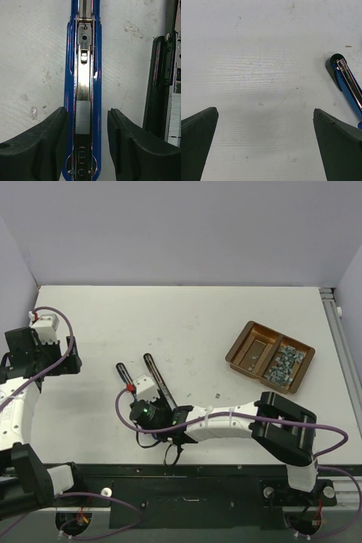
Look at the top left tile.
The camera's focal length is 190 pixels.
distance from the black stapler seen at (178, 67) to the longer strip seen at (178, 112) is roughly 3.7 centimeters
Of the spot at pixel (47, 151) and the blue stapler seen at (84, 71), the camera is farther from the blue stapler seen at (84, 71).
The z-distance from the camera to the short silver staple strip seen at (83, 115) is 15.1 centimeters.
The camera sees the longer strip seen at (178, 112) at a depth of 15.6 centimeters.
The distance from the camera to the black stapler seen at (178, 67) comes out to 15.6 centimeters.
